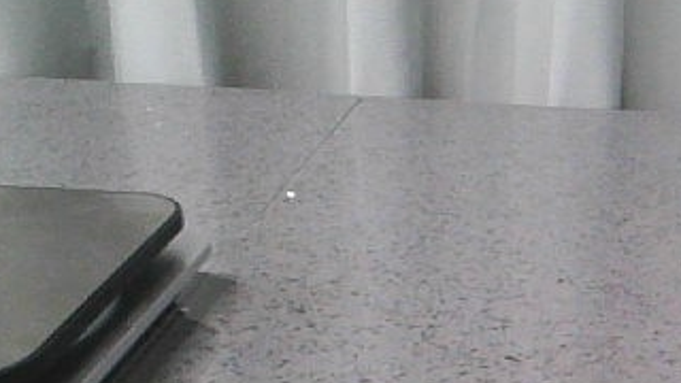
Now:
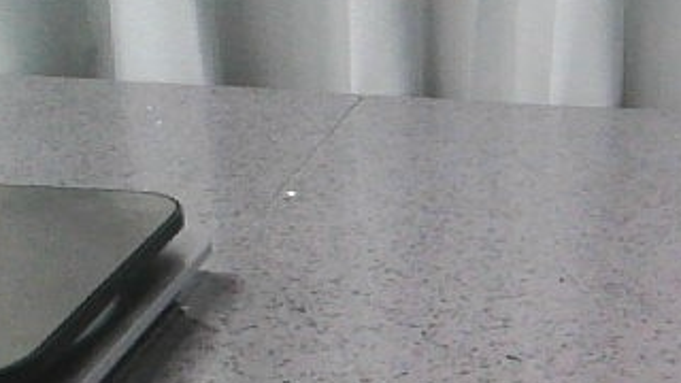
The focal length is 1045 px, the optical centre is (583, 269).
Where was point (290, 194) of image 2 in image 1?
[289, 195]
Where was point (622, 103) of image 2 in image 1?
[621, 104]
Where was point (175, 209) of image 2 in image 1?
[175, 210]
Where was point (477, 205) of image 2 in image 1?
[476, 206]
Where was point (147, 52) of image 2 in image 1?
[146, 53]
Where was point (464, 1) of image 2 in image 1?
[463, 2]
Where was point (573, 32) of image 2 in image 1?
[572, 34]
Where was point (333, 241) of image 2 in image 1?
[332, 242]
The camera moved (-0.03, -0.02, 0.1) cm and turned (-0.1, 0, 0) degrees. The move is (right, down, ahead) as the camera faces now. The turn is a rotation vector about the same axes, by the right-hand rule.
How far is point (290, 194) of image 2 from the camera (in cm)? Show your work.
In image 1: (289, 195)
Lens distortion: small
Without the rotation = (289, 195) rotated by (0.1, 0, 0) degrees = (289, 193)
Shift in x = 289 - 290 = -1 px, too small to triangulate
Depth by eye ≈ 50.5 cm
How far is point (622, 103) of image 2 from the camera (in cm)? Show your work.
In image 1: (621, 104)
Lens distortion: small
Without the rotation = (621, 104) rotated by (0.1, 0, 0) degrees = (621, 102)
Shift in x = 621 - 622 = -1 px, too small to triangulate
Depth by eye ≈ 72.3 cm
